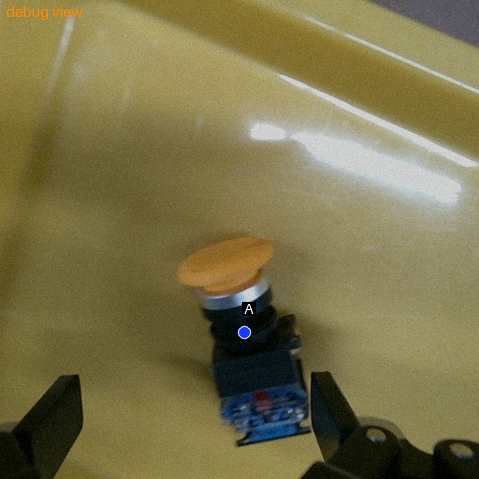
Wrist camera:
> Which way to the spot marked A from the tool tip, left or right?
Right
